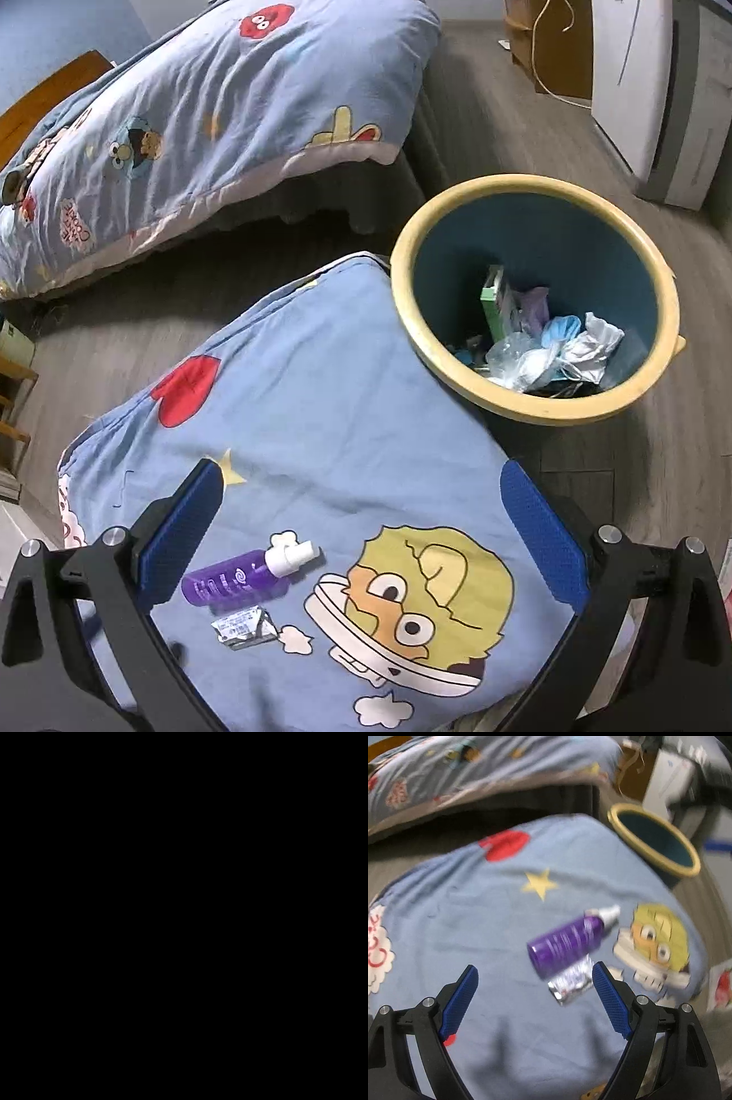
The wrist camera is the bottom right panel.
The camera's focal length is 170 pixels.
**Please report how much more distance separates the camera from the blue cartoon quilt at pixel (479, 909) than from the crumpled silver wrapper at pixel (570, 983).
1: 4.1 cm 2: 8.5 cm**
1: 4.1 cm

**Which is closer: the surface at (631, 886), the purple spray bottle at pixel (568, 945)?
1: the purple spray bottle at pixel (568, 945) 2: the surface at (631, 886)**
1: the purple spray bottle at pixel (568, 945)

**So how far away from us is the surface at (533, 975) in this picture?
1: 88.9 cm 2: 30.9 cm 3: 52.4 cm 4: 18.2 cm**
4: 18.2 cm

**I'd like the distance from the camera to the surface at (625, 956).
1: 20.1 cm 2: 4.6 cm 3: 9.6 cm 4: 2.2 cm**
1: 20.1 cm

**how far away is the surface at (579, 839) from the camera in this shot
1: 53.4 cm 2: 29.9 cm**
2: 29.9 cm

**Please estimate how far the blue cartoon quilt at pixel (479, 909) lies from the surface at (631, 886).
1: 105.6 cm 2: 23.3 cm 3: 49.6 cm**
2: 23.3 cm

